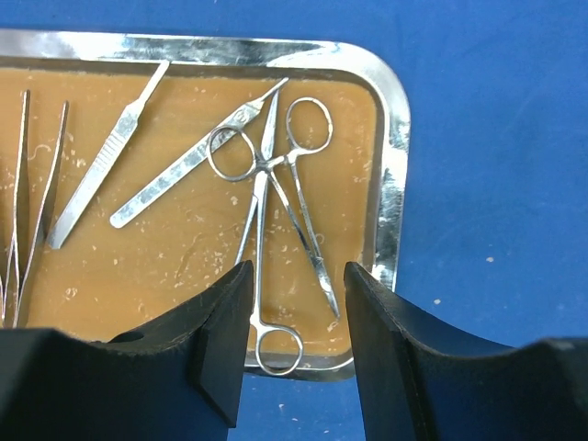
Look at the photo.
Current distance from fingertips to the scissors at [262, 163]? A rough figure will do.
7 centimetres.
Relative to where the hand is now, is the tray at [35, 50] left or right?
Left.
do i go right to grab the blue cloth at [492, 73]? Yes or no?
Yes.
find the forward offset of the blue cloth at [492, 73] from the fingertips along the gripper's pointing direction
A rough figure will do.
9 centimetres.
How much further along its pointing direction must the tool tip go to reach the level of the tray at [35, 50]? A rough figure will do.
10 centimetres.
